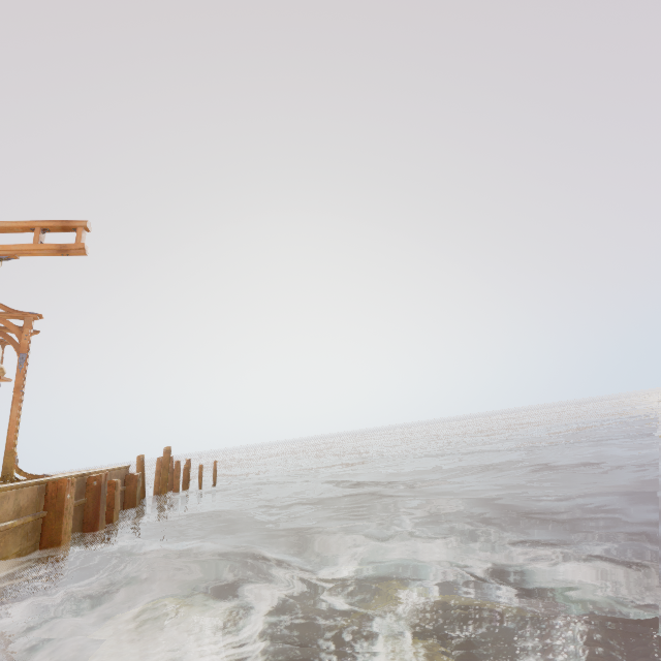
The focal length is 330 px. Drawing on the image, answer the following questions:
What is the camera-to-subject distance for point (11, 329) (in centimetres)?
1017

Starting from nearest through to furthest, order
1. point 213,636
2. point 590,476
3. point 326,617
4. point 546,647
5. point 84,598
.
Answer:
point 546,647 → point 213,636 → point 326,617 → point 84,598 → point 590,476

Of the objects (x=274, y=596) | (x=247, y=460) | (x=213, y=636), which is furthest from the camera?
(x=247, y=460)

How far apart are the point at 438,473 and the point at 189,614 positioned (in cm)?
1393

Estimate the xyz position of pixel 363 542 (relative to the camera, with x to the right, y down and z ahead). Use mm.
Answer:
(776, 5065, 7887)

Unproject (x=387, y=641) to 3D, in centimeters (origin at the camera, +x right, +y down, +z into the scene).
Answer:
(59, 318, 338)

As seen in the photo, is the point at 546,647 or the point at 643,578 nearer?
the point at 546,647

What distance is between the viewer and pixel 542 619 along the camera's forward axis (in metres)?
3.60

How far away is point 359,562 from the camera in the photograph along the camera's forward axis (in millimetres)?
6754

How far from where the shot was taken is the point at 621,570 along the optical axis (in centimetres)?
498

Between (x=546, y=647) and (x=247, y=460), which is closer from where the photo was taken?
(x=546, y=647)

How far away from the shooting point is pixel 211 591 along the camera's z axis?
6367 mm

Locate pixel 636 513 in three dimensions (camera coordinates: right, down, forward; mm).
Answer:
(6757, 4045, 7293)

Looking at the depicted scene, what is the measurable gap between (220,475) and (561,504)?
31.0m

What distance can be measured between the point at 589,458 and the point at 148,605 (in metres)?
17.2

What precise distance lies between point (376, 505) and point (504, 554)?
18.9 ft

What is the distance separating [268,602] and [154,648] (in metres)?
2.40

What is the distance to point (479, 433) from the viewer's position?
42.2 m

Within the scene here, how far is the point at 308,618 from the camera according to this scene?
4.47 m

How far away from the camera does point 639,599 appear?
4.04 metres

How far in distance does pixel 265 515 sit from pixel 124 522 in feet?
15.2

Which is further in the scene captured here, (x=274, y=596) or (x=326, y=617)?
(x=274, y=596)

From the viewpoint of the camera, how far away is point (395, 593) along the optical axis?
17.5 feet
